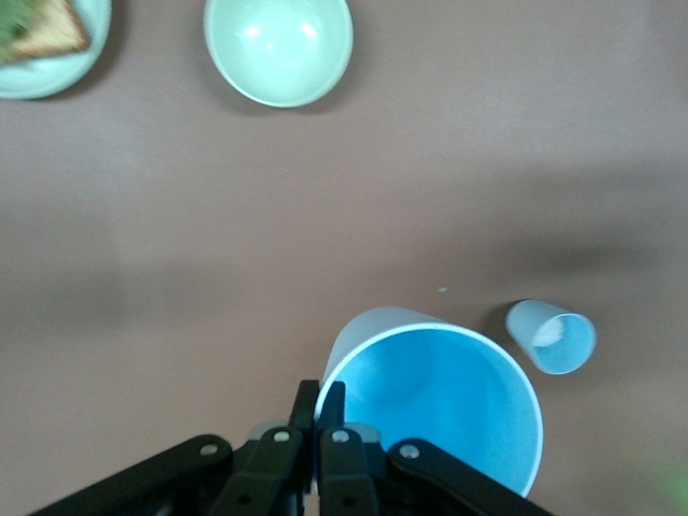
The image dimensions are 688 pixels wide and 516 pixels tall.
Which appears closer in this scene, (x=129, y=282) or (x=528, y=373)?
(x=129, y=282)

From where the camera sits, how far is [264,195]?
48.0 cm

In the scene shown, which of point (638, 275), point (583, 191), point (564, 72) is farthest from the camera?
point (638, 275)

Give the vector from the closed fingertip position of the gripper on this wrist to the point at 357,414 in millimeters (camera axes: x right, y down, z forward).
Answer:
(16, 17, 52)

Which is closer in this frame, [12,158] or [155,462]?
[155,462]

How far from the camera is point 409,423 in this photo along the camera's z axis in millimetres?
212

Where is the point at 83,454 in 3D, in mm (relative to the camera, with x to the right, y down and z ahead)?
(-341, 247, 533)

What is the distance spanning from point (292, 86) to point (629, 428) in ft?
2.21

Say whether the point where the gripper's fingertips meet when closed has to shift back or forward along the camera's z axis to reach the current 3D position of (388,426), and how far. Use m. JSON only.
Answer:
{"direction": "forward", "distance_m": 0.048}

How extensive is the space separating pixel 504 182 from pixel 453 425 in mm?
387

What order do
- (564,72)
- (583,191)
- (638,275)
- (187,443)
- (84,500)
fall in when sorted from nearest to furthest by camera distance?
(84,500) < (187,443) < (564,72) < (583,191) < (638,275)

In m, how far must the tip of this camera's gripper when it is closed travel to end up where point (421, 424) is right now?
0.07

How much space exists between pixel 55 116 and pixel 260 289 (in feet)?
0.94

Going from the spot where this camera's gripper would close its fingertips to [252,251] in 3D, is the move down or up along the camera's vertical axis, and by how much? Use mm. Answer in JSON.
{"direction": "up", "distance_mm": 76}

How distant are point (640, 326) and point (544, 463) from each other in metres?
0.25

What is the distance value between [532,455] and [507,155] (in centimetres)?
42.5

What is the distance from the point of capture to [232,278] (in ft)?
1.64

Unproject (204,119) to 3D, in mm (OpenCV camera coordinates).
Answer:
(-156, -156, 453)

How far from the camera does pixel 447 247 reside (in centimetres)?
52.0

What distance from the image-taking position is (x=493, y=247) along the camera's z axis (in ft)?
1.73

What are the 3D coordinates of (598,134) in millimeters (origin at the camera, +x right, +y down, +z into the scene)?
(307, -156, 506)

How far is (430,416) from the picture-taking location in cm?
20.7

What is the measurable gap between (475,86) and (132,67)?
375 mm

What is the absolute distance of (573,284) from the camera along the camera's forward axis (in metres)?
0.55

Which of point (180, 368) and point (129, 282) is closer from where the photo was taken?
point (129, 282)

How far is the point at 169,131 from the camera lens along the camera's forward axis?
45.2cm

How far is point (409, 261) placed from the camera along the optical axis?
518 millimetres
